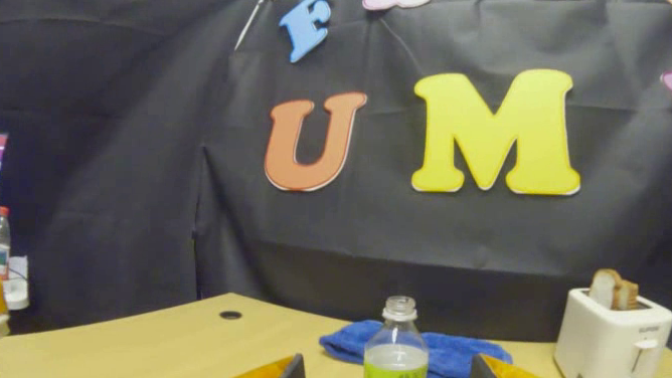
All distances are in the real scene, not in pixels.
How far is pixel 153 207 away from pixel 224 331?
64.9cm

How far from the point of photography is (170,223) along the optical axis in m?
1.068

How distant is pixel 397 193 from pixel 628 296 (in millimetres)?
534

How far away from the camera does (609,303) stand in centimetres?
32.9

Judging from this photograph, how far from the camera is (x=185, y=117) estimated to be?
3.797ft

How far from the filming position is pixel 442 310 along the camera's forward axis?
2.029 ft

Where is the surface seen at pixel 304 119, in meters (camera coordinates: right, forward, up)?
(-0.100, 0.952, 0.238)

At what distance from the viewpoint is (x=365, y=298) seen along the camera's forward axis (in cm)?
72.5

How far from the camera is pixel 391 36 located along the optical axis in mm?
843

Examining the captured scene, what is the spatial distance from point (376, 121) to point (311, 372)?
66.0cm

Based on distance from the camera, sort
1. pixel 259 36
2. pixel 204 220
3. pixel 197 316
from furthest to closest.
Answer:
pixel 259 36
pixel 204 220
pixel 197 316

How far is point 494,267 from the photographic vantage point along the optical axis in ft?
1.842

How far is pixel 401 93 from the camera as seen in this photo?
2.556 ft

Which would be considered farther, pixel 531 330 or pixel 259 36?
pixel 259 36

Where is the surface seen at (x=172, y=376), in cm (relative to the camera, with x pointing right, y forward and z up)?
(-28.4, 38.7, -32.4)

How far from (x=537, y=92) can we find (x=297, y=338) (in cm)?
78.6
